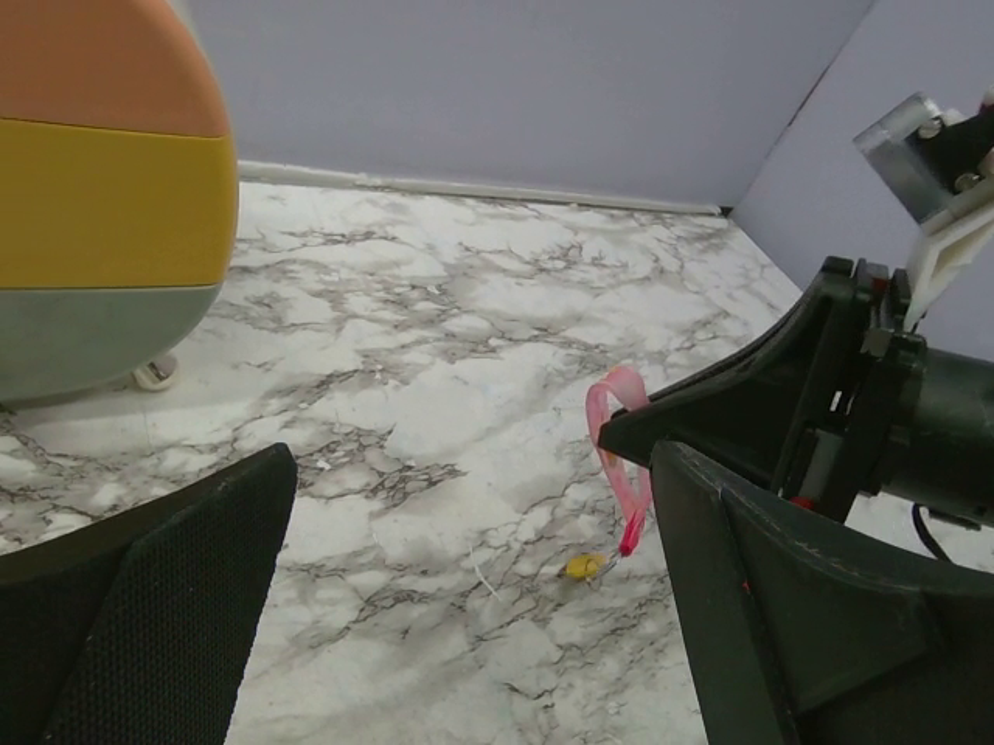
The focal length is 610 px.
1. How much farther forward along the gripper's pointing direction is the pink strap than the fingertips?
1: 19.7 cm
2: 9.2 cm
2
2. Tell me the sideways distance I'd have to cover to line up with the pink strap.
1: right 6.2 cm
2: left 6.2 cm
1
